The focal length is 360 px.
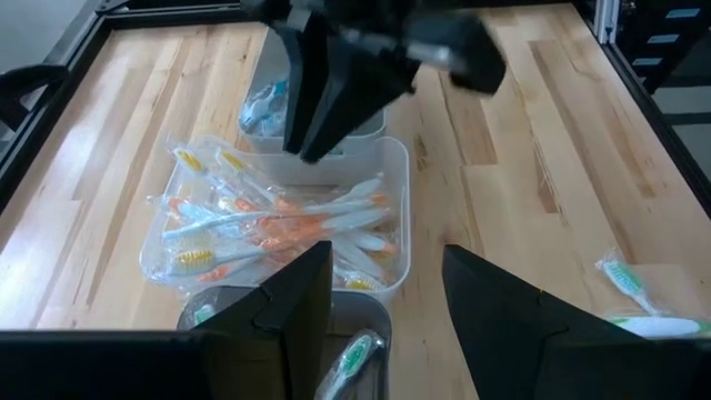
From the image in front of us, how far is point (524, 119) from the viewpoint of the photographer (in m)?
0.428

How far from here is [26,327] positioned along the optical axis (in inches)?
12.63

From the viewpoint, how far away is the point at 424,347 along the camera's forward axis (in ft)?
0.969

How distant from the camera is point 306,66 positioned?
0.228 meters

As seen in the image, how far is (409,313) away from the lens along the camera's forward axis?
31.1 centimetres

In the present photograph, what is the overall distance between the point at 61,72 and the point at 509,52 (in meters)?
0.612

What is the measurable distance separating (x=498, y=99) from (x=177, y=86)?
42.9 cm

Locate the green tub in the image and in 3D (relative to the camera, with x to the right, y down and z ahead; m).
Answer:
[350,356], at (-0.005, 0.110, 0.258)

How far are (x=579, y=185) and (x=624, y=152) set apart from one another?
75 millimetres

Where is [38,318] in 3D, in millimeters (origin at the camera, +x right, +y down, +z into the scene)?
(-291, 105, 324)

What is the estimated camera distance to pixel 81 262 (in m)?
0.353

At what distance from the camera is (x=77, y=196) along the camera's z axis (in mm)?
398

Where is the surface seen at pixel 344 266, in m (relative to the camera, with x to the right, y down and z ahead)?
(-0.011, 0.051, 0.294)

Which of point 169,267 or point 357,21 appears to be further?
point 169,267

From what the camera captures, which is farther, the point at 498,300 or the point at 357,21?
the point at 357,21

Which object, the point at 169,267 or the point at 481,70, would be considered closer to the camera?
the point at 481,70

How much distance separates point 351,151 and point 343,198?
4.3 centimetres

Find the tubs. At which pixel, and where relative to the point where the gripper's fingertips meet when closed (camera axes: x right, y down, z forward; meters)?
[371,136], offset (0.002, -0.078, 0.206)

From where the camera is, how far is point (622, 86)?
0.449m
